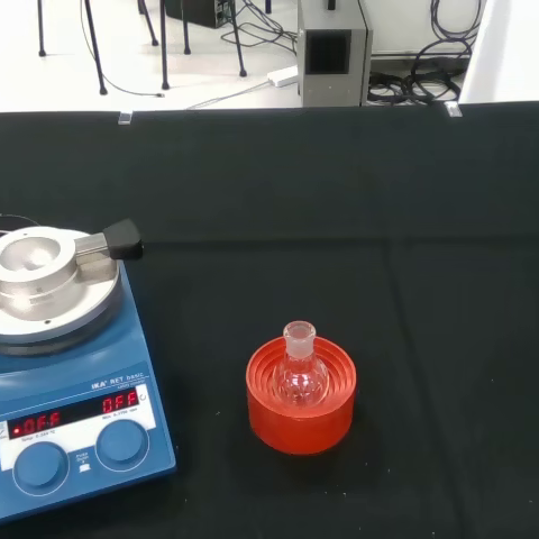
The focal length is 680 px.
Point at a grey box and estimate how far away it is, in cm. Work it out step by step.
Location: (334, 51)
Endpoints: (298, 53), (370, 53)
Span in pixels = 370 − 298 = 72 px
True span ≈ 23.4 cm
Depth = focal length × true span ÷ span in pixels = 680 × 23.4 ÷ 72 = 221.0 cm
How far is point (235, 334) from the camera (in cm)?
68.9
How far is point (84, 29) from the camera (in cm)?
314.4
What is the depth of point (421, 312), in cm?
71.5
